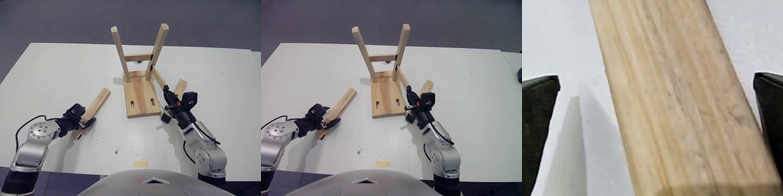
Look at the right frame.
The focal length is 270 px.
the loose leg at (659,56) distance to camera: 9 centimeters
lens-to-point at (678,99) distance: 8 centimeters
proximity winner the point at (553,165) vs the point at (774,159): the point at (774,159)
d_depth(the point at (573,188), the point at (671,94)): 2 centimeters
distance between the point at (678,99) and the point at (553,165): 6 centimeters
spatial distance the loose leg at (659,56) to the point at (573,188): 6 centimeters
the point at (597,147) z-depth: 11 centimeters
